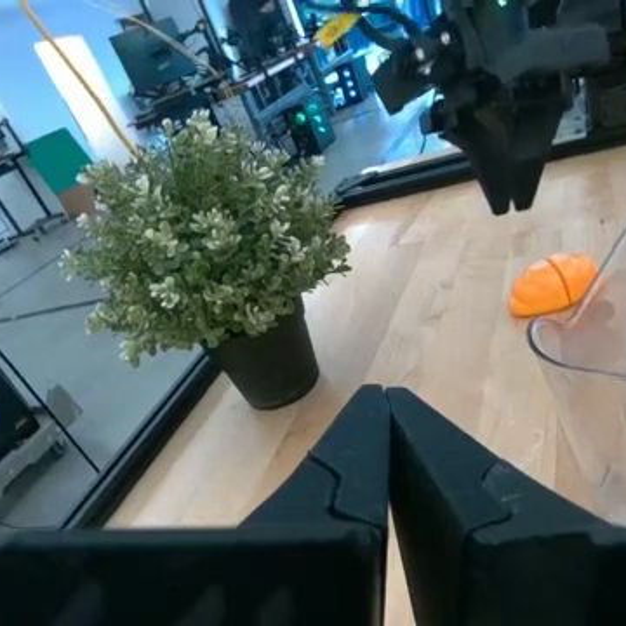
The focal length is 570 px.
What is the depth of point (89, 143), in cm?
530.5
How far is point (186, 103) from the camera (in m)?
4.532
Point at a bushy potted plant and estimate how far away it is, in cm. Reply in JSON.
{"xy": [207, 251], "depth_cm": 33.7}
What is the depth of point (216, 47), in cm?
444.6
